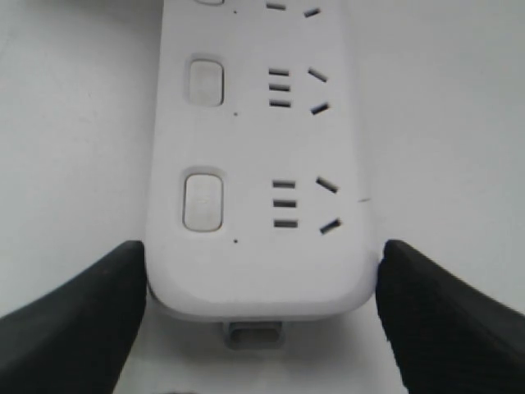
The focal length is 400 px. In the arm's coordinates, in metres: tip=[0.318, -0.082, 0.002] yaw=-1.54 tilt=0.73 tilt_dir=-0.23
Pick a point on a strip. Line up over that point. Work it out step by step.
Strip: at (262, 164)
Going straight down, the gripper lands at: (266, 286)
Error right in the image ≈ -0.005 m
Error up in the image ≈ 0.032 m
Image right, in the arm's axes = (cos(yaw), sin(yaw)) = (cos(-1.54), sin(-1.54)) = (0.031, -1.000)
Image up, in the arm's axes = (-sin(yaw), cos(yaw)) = (1.000, 0.031)
Move = error right × image right + error up × image up = -0.005 × (0.031, -1.000) + 0.032 × (1.000, 0.031) = (0.032, 0.006) m
Goal = tip + move = (0.318, -0.082) + (0.032, 0.006) = (0.350, -0.076) m
Length of the move = √(0.032² + 0.006²) = 0.033 m
Already lined up (within 0.02 m)? 0.033 ≥ 0.02, so no
